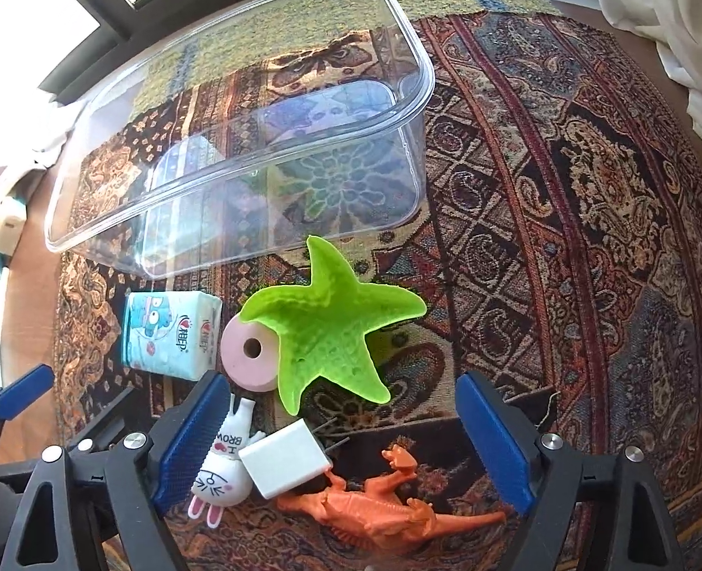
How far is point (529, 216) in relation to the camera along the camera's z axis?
179mm

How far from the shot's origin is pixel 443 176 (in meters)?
0.197

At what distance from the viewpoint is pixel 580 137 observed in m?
0.190

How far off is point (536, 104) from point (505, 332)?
0.609ft

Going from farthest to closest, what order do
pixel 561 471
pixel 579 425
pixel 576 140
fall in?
pixel 576 140, pixel 579 425, pixel 561 471

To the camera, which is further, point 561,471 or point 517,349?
point 517,349

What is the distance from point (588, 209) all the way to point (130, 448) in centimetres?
26.2

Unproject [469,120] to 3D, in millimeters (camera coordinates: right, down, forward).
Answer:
(88, -121, 207)

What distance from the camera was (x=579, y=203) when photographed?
0.580ft

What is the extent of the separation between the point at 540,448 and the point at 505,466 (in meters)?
0.011

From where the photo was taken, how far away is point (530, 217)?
179 millimetres

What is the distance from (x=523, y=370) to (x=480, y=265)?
0.065 metres

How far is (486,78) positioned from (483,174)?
0.346ft

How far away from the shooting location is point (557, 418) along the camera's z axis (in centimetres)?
14.3

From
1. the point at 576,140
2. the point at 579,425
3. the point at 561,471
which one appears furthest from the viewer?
the point at 576,140

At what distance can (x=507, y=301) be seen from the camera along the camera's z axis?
6.65 inches

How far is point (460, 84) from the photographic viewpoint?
218 millimetres

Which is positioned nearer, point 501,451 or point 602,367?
point 501,451

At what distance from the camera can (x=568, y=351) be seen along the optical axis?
0.153m

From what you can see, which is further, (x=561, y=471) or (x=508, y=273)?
(x=508, y=273)

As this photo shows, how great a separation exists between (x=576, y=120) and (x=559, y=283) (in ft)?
0.488

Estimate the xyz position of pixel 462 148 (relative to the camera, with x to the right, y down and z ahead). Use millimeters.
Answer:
(77, -94, 202)

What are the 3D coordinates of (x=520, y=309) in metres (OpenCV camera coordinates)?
(0.095, 0.014, 0.166)
